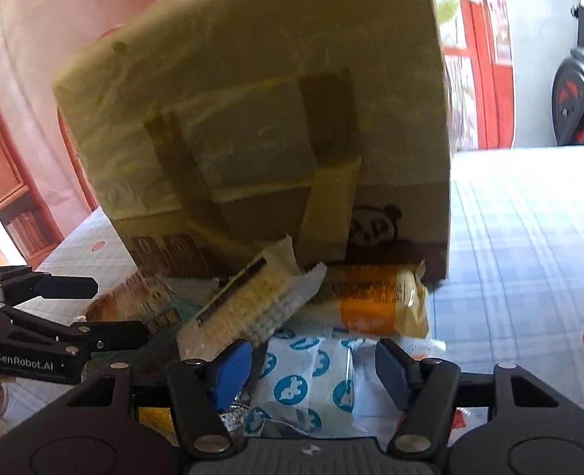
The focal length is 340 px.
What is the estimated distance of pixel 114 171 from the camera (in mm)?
247

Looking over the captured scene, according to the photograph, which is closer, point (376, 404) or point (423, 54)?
point (423, 54)

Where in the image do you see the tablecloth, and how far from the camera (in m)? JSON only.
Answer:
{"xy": [565, 254], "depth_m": 0.201}

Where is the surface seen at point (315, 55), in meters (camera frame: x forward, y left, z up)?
(0.157, -0.011, 0.093)

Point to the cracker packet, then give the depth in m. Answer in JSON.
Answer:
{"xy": [245, 305], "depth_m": 0.193}

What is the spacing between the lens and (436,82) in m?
0.149

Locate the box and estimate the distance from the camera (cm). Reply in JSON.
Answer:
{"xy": [268, 140], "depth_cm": 19.4}

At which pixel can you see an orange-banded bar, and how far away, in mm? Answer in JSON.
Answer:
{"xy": [373, 305], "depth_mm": 190}

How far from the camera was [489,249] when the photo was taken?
0.766 feet

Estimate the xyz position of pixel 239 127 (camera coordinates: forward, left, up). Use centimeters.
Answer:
(19.4, 3.1, 6.5)

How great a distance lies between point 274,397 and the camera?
0.153 m

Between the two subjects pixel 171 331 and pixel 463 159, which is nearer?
pixel 171 331

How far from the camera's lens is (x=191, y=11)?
0.500 ft

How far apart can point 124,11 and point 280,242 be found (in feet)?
1.767

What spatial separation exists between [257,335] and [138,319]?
9.1cm

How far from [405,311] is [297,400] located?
8.0 centimetres

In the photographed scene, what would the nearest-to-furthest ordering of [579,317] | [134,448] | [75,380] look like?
[134,448], [75,380], [579,317]

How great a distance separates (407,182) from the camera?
185mm

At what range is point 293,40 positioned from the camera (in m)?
0.154

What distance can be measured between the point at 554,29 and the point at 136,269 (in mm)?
1736

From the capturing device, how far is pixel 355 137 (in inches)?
7.00
